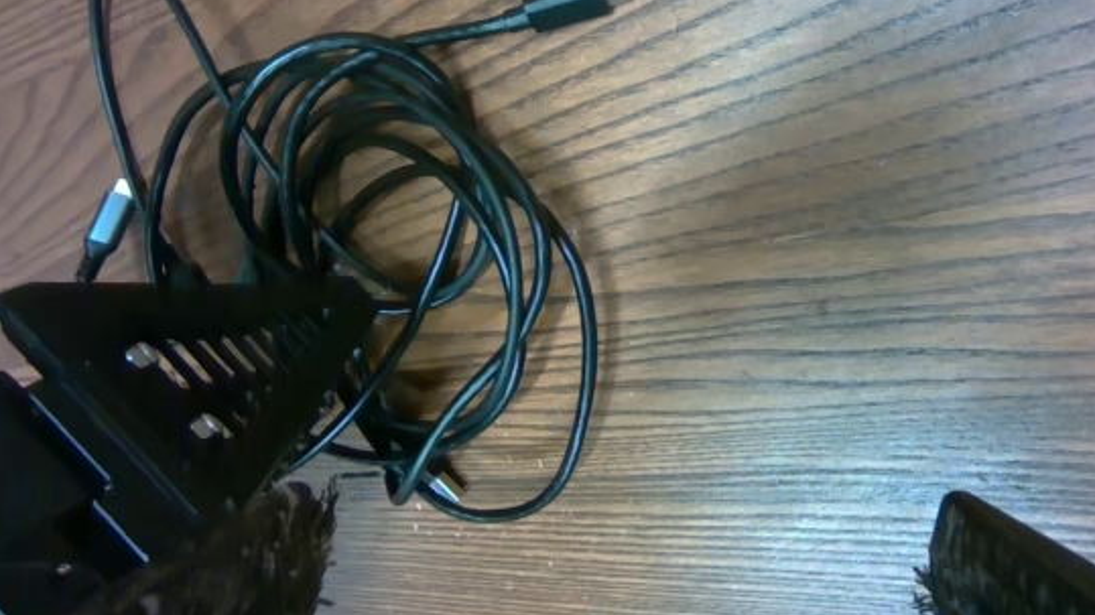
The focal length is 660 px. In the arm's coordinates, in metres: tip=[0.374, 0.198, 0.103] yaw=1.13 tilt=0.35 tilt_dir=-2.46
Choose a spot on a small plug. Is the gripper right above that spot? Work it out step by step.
Small plug: at (106, 230)
Spot straight below the gripper: (758, 300)
Error right in the image: about -0.255 m
Error up in the image: about 0.006 m
Image right, in the arm's axes = (cos(yaw), sin(yaw)) = (cos(1.13), sin(1.13)) = (0.427, 0.904)
Image up, in the arm's axes = (-sin(yaw), cos(yaw)) = (-0.904, 0.427)
Move = error right * image right + error up * image up = -0.255 * (0.427, 0.904) + 0.006 * (-0.904, 0.427) = (-0.114, -0.228) m
Target = tip + move = (0.374, 0.198) + (-0.114, -0.228) = (0.260, -0.030) m
Distance to move = sqrt((-0.114)^2 + (-0.228)^2) = 0.255 m
Lined up (within 0.02 m)? 0.255 >= 0.02, so no
